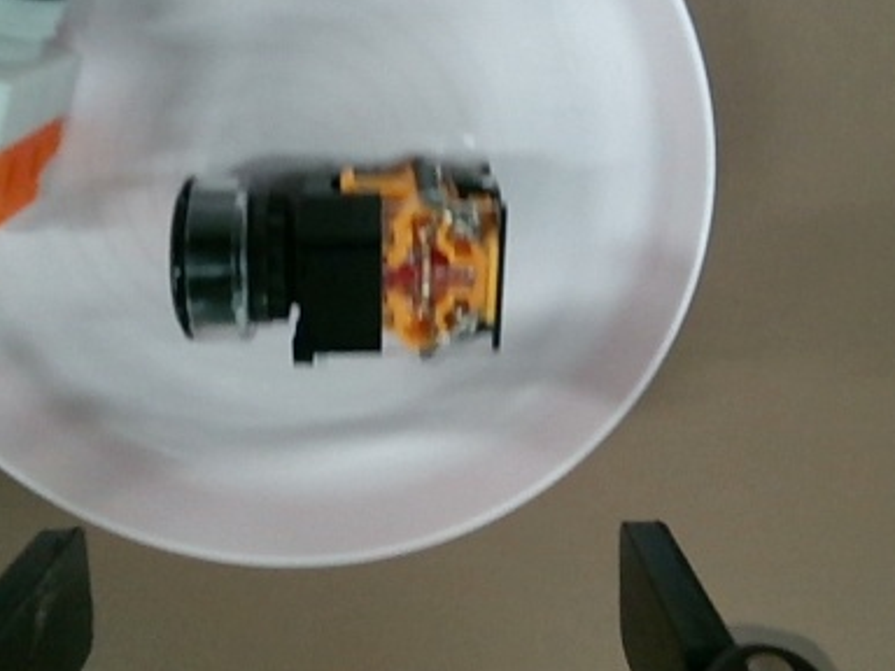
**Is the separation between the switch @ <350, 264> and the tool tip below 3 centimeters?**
no

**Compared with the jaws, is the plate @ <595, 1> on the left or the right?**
right

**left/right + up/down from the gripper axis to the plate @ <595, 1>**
4.8 centimeters to the right, 10.0 centimeters up

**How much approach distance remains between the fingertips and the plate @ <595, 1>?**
3.0 centimeters

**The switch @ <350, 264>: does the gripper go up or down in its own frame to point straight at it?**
up

